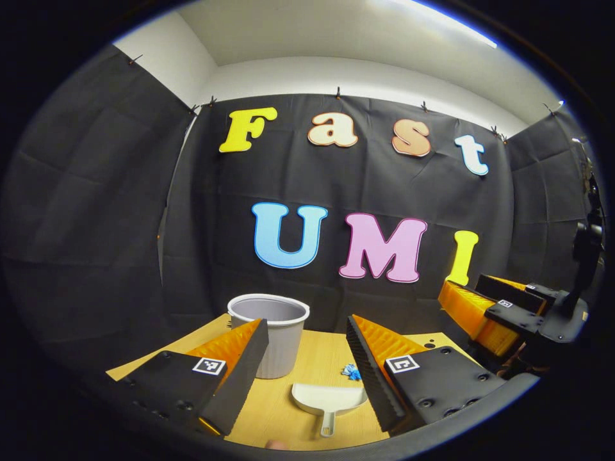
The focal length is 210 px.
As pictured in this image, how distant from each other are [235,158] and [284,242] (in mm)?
532

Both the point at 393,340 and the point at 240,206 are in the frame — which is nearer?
the point at 393,340

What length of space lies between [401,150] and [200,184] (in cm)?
99.9

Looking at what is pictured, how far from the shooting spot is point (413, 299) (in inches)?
28.93

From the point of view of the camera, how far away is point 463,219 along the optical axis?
0.719 meters

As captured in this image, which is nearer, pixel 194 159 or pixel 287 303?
pixel 287 303

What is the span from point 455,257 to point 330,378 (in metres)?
0.730

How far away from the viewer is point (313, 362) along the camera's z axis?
0.552 meters

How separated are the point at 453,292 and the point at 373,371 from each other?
117 mm

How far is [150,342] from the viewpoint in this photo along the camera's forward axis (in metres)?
0.667

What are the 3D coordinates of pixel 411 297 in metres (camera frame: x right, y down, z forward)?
(0.438, 0.315, 0.737)

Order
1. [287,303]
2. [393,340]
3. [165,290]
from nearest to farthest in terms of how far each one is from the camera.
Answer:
[393,340]
[287,303]
[165,290]

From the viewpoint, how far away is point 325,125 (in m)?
0.880

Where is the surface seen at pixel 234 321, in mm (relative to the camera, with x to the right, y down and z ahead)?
(-180, 257, 440)

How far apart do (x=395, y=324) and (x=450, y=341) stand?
30.5 centimetres

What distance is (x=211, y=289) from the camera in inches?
34.90

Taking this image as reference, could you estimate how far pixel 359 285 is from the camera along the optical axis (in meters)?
0.776

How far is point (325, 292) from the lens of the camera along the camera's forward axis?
2.632 ft

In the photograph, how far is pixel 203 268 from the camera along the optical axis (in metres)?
0.899

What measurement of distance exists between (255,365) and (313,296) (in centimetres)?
74.5

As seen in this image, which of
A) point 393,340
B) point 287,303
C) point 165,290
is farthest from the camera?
point 165,290

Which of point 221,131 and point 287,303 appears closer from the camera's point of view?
point 287,303

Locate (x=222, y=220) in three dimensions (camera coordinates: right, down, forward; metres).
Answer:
(-0.389, -0.053, 0.882)
